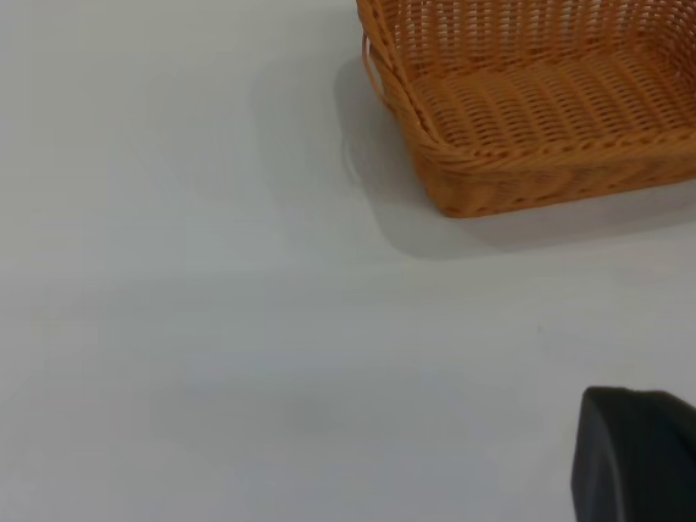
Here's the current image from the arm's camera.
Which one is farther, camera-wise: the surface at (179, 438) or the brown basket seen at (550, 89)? That's the brown basket seen at (550, 89).
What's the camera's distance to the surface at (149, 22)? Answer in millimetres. Estimated at 550 millimetres.
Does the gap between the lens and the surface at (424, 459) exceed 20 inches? no
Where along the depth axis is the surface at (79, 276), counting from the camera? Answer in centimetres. Close to 43.9 centimetres.
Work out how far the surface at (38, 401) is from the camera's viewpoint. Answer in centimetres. Around 40.0 centimetres.
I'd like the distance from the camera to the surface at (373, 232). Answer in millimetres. Around 454 millimetres.
